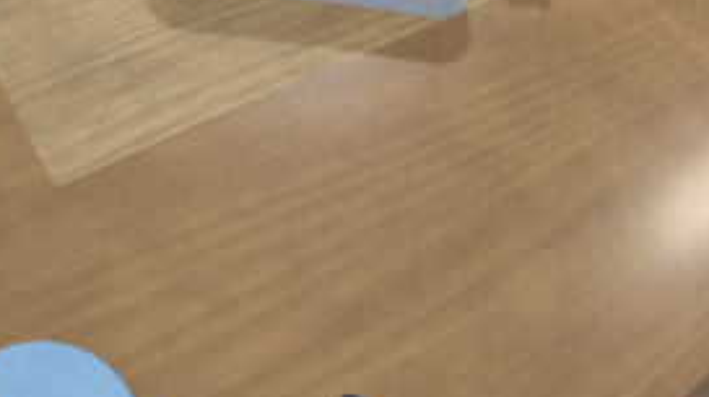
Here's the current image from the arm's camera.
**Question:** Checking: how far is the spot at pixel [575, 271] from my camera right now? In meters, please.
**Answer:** approx. 0.387 metres

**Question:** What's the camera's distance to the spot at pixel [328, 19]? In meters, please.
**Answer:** approx. 0.450 metres

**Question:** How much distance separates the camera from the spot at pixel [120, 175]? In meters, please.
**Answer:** approx. 0.360 metres

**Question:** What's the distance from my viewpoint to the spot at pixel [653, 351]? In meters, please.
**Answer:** approx. 0.371 metres

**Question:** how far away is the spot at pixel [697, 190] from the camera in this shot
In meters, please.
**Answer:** approx. 0.441 metres

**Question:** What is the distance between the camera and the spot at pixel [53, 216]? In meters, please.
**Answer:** approx. 0.339 metres

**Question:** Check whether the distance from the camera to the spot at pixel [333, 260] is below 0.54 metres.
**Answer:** yes

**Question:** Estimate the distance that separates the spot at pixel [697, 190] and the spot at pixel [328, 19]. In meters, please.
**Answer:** approx. 0.261 metres

